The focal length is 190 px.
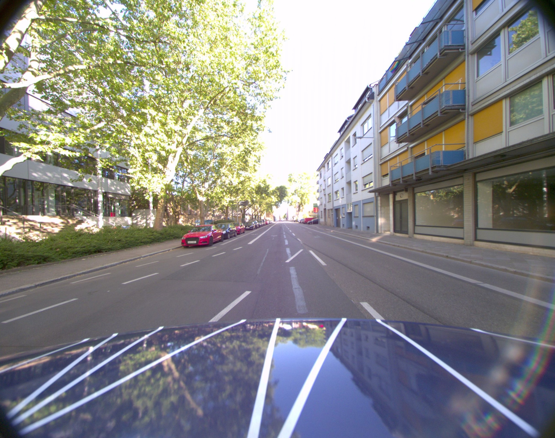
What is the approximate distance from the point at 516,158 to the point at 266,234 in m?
18.1

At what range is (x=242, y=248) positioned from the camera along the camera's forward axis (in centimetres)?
1182

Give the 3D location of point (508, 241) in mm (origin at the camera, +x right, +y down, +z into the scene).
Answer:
(8911, 791, 7572)

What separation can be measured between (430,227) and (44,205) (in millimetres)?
31214

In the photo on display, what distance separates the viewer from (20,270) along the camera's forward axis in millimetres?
6596

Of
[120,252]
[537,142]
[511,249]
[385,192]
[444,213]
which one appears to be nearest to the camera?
[537,142]

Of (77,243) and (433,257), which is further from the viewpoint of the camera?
(77,243)

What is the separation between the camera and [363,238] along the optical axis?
15551 mm

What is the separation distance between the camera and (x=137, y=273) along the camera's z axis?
271 inches

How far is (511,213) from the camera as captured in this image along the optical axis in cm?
1271

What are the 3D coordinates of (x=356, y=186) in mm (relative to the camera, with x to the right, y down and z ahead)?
(9200, -4094, 23106)

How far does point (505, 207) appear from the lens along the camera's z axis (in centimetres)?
1269

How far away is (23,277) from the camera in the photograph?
20.4 feet

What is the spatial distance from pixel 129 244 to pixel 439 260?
1541 centimetres

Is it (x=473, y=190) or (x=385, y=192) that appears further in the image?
(x=385, y=192)

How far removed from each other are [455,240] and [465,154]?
4183 millimetres

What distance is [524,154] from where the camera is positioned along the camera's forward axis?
6480 mm

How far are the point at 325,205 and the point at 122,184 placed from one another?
32919 millimetres

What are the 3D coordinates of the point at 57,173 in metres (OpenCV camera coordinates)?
(-21.34, -4.56, 18.82)

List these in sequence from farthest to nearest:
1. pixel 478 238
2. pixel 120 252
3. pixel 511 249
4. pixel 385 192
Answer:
pixel 385 192 → pixel 120 252 → pixel 478 238 → pixel 511 249

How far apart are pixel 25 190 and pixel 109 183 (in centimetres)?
780

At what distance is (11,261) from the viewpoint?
6310 mm

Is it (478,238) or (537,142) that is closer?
(537,142)
